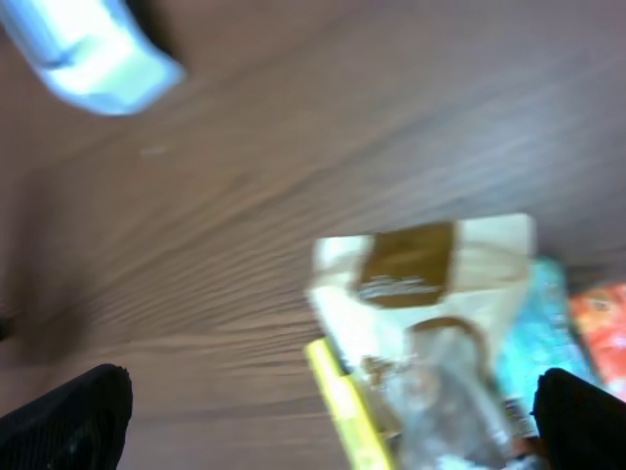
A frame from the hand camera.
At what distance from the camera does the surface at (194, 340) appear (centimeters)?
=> The range from the camera to the surface at (194, 340) is 39.7 cm.
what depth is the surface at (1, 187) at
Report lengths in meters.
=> Relative to the camera, the surface at (1, 187) sits at a depth of 0.515 m.
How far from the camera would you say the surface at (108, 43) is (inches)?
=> The surface at (108, 43) is at a depth of 13.5 in.
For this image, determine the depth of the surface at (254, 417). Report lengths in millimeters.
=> The depth of the surface at (254, 417) is 371 mm.
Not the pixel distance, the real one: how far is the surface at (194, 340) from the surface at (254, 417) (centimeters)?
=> Measured in 3D, the distance from the surface at (194, 340) to the surface at (254, 417) is 8.9 cm.
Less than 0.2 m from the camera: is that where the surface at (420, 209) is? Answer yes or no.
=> No
